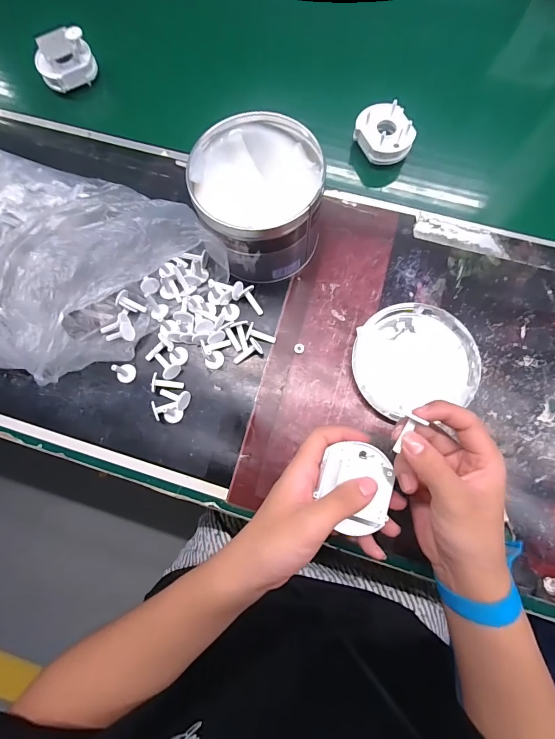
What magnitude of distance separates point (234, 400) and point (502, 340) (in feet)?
0.969

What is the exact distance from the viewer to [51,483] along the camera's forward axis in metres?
1.562

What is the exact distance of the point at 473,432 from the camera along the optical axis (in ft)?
0.910

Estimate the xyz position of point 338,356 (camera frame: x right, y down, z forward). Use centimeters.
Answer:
(6.6, -1.4, 39.2)

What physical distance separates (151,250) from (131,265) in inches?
1.01

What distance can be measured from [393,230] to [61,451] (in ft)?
1.468

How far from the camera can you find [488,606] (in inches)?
10.39

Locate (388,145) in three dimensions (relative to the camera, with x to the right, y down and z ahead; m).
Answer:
(0.130, -0.264, 0.426)

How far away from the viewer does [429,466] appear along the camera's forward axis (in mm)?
254

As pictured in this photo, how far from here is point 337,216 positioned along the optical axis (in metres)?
0.430

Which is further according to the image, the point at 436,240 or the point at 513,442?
the point at 436,240

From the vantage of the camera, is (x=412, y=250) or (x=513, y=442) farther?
(x=412, y=250)

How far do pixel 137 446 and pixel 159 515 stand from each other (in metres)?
1.795

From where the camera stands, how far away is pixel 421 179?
94.3 cm

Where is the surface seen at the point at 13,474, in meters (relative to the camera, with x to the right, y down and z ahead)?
(-1.036, 0.411, 1.422)

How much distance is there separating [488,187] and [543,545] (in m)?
0.884

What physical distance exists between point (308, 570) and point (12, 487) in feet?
4.902

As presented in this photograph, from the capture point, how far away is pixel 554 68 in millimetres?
621

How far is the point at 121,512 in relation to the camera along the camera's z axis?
1861 millimetres

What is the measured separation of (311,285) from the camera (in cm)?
41.0
